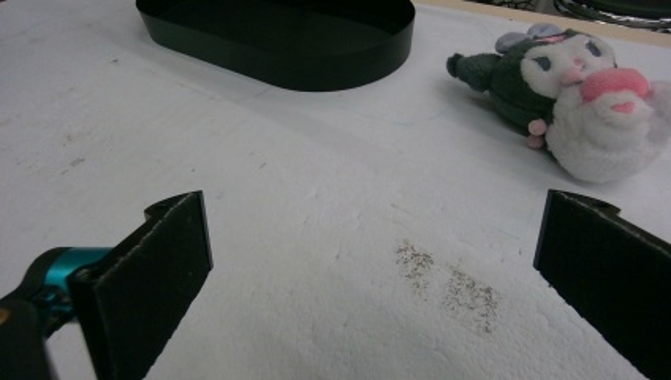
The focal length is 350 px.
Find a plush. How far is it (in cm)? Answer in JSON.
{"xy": [586, 106], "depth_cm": 16.7}
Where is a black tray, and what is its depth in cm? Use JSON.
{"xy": [310, 45], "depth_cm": 31.8}
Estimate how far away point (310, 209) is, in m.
0.19
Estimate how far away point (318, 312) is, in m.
0.15
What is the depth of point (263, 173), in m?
0.21
